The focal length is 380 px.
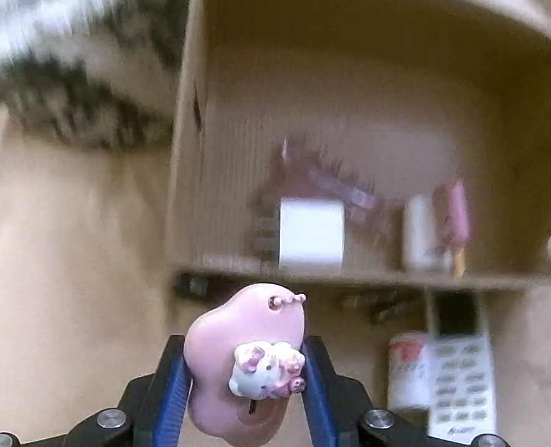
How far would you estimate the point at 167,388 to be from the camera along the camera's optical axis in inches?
3.36

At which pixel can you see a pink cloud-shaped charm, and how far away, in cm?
(243,357), 9.5 cm

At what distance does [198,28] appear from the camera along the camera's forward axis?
0.189 meters

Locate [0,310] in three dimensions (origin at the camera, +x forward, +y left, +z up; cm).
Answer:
(21.5, 19.2, -5.9)

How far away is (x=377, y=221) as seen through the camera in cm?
28.4

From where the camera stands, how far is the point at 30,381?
0.196 m

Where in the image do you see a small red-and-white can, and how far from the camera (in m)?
(409, 367), 0.221 m

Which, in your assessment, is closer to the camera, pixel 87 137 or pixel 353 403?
pixel 353 403

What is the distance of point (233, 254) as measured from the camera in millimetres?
263

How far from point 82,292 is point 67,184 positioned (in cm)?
9.2

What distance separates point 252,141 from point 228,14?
0.099 metres

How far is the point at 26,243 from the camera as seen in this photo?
24.2 cm

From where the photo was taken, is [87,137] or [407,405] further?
[87,137]

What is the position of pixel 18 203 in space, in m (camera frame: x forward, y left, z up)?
(0.256, 0.203, 0.019)

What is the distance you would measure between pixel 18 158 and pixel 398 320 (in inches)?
13.10

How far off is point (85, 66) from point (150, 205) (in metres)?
0.114

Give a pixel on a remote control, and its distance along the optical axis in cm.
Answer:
(461, 370), 21.9 cm

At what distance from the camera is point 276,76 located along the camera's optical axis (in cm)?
29.2

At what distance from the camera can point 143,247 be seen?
0.253 m

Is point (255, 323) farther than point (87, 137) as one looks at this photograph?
No
